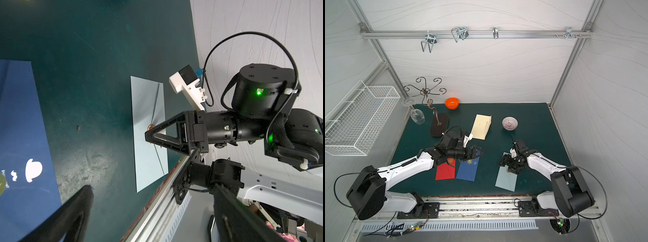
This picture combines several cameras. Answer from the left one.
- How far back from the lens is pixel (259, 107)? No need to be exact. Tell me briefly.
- About 207 mm from the camera.
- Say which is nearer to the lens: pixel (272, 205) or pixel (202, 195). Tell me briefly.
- Pretty sure it's pixel (272, 205).
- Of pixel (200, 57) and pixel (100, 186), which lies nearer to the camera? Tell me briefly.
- That would be pixel (100, 186).
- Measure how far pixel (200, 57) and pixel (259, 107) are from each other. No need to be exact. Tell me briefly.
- I get 473 mm.
